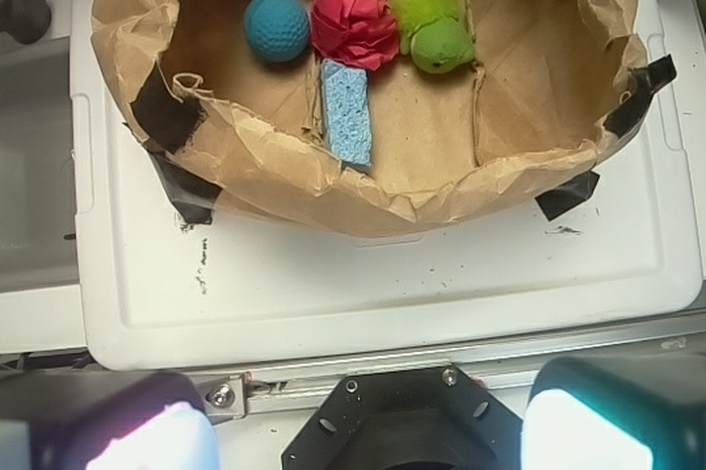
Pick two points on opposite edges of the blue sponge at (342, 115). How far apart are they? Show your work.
Physical size ≈ 2.8 cm
Edge pixels: (323, 117), (369, 114)
Size in pixels = √((369 − 323)² + (117 − 114)²) = 46 px
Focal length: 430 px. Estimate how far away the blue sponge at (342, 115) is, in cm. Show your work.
Distance = focal length × physical size / size in pixels = 430 × 2.8 / 46 = 26.2 cm
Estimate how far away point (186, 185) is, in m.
0.201
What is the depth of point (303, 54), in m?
0.290
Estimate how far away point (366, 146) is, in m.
0.265
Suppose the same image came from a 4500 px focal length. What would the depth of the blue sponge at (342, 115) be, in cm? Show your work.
Distance = focal length × physical size / size in pixels = 4500 × 2.8 / 46 = 273.9 cm
